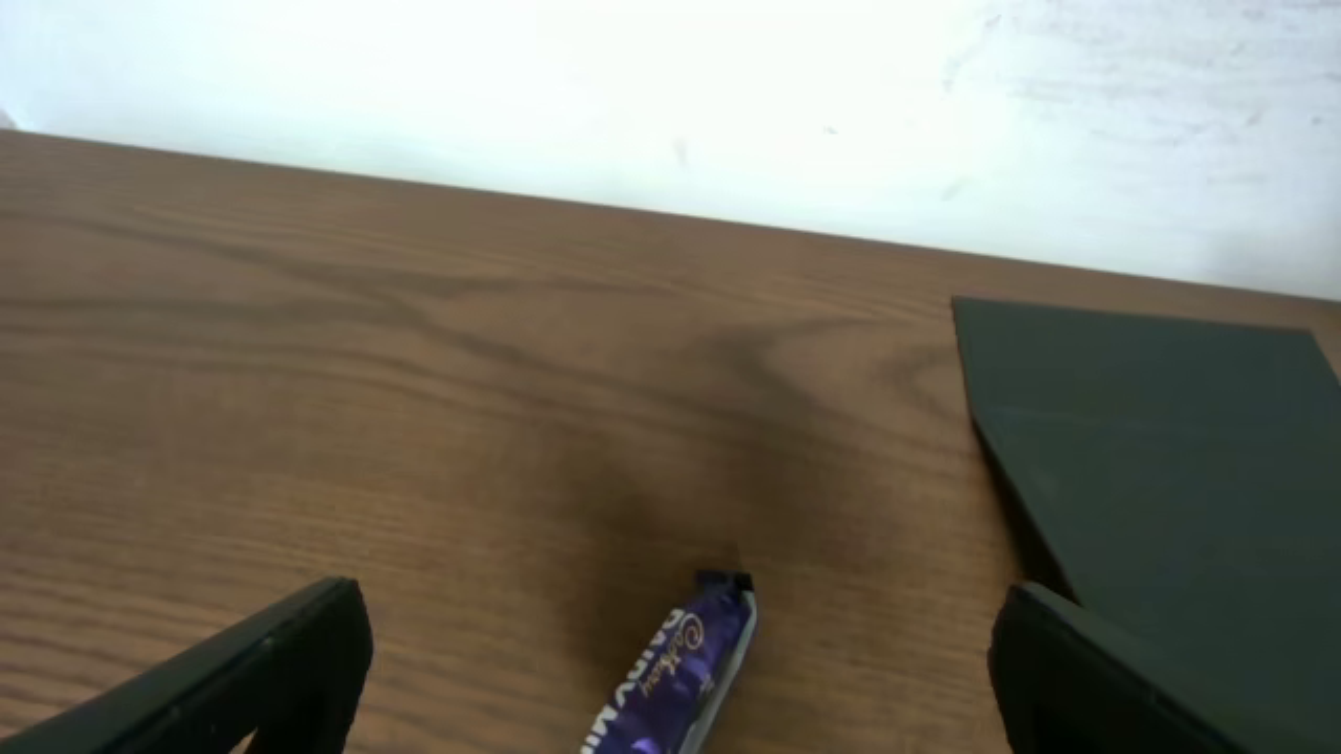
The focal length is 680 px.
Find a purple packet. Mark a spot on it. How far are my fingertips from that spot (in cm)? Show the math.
Where the fingertips would meet: pixel (668, 618), depth ≈ 9.5 cm
Purple packet: pixel (654, 721), depth ≈ 23.5 cm
Ahead = object depth - fingertip depth = 23.5 - 9.5 = 14.0 cm
Right of the fingertips ≈ -0.6 cm
Down from the fingertips ≈ 8.6 cm
Straight-line distance = √(ahead² + right² + down²) = √(14.0² + (-0.6)² + 8.6²) = 16.4 cm
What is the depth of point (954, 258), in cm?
40.8
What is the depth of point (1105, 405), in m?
0.345
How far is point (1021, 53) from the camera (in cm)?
35.0
